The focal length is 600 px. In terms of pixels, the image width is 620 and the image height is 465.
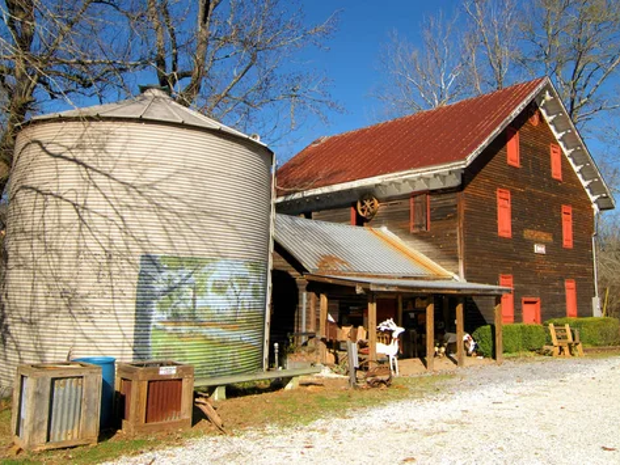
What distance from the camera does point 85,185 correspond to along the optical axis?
10535 mm

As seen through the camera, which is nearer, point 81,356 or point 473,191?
point 81,356

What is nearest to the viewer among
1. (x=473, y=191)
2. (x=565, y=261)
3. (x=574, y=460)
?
(x=574, y=460)

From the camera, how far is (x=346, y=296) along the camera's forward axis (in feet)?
55.3

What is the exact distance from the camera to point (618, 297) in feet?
119

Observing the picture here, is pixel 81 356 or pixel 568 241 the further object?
pixel 568 241

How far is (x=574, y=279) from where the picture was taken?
2389cm

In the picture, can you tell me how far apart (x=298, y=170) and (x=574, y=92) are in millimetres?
18985

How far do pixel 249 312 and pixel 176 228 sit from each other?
2.30 meters

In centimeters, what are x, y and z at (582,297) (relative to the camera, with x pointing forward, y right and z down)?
(2423, 1113, 268)

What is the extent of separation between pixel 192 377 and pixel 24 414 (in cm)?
214

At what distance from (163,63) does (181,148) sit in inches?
483

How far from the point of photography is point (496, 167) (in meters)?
20.6

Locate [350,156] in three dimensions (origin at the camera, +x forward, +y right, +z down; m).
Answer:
(23.94, 1.62, -3.03)

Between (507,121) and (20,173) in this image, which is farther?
(507,121)

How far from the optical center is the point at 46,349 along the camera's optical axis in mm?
10241

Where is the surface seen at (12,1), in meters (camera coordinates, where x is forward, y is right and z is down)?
(11.40, -5.53, -4.29)

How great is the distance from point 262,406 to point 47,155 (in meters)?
5.83

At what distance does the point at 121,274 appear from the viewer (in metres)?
10.3

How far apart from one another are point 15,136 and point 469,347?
520 inches

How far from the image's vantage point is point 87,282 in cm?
1025

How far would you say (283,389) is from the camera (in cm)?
1178

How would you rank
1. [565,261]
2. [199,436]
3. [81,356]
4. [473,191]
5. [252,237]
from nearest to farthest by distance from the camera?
1. [199,436]
2. [81,356]
3. [252,237]
4. [473,191]
5. [565,261]
